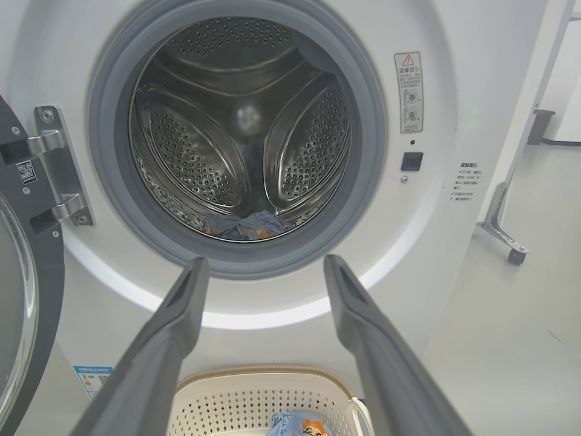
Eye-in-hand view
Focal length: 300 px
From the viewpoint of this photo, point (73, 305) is 37.2 cm away.
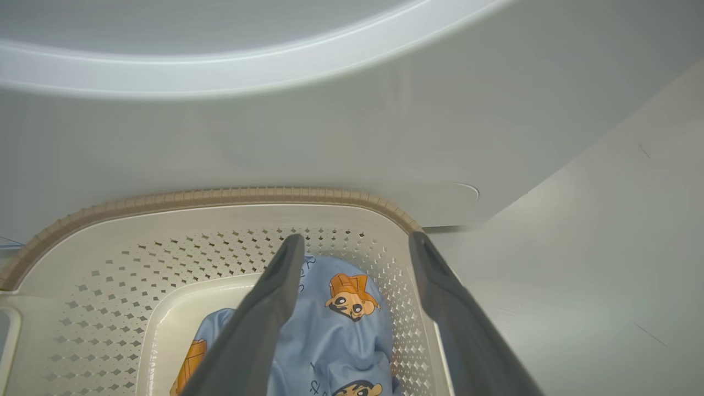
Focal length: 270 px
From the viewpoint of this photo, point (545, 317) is 38.5 cm away.
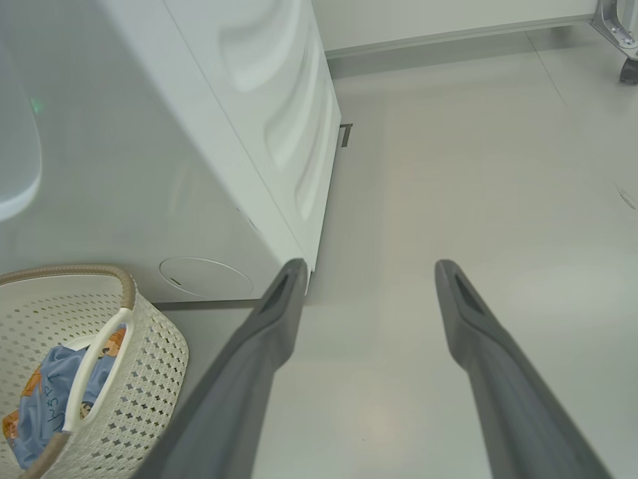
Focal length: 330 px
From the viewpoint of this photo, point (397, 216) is 55.1 cm away.
